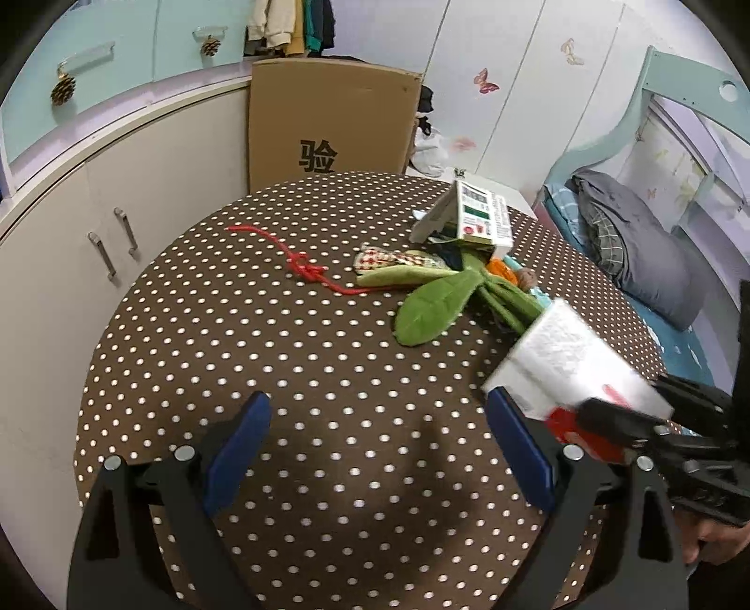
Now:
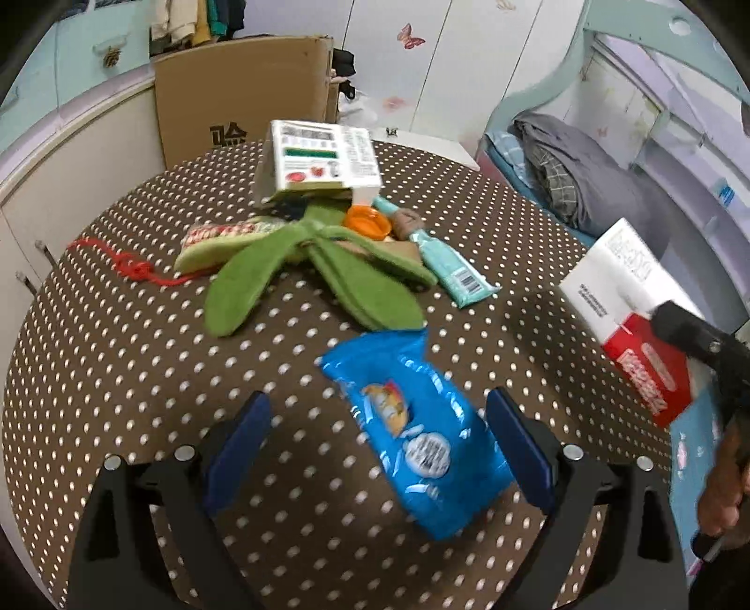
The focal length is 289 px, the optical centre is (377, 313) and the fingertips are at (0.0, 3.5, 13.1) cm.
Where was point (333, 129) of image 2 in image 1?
[486, 194]
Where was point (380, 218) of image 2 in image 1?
[508, 272]
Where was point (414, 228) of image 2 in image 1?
[533, 284]
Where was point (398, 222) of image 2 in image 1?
[523, 278]
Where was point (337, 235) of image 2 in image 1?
[501, 284]
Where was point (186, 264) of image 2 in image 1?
[372, 280]
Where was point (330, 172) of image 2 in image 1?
[486, 230]
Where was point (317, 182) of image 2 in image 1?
[478, 237]
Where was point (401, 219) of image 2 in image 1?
[525, 276]
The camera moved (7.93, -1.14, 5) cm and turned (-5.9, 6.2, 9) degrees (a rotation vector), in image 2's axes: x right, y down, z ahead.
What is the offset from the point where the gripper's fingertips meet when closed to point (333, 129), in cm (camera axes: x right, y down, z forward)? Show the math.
Match in image 1: (486, 194)
Lens distortion: too large to triangulate
Estimated depth ≈ 16.2 cm
Right of the camera ≈ -2.9 cm
Down from the camera ≈ -12.2 cm
Offset = (right, down, depth) - fingertips = (-2.9, -12.2, 16.2) - (0.0, 3.5, 13.1) = (-2.9, -15.7, 3.1) cm
Between the fingers? no
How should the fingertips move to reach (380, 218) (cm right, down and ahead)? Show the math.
Match in image 1: (508, 272)
Lens distortion: too large to triangulate
Estimated depth ≈ 18.4 cm
Right of the camera ≈ 0.2 cm
Down from the camera ≈ -6.3 cm
Offset = (right, down, depth) - fingertips = (0.2, -6.3, 18.4) - (0.0, 3.5, 13.1) = (0.2, -9.8, 5.3) cm
Between the fingers? no
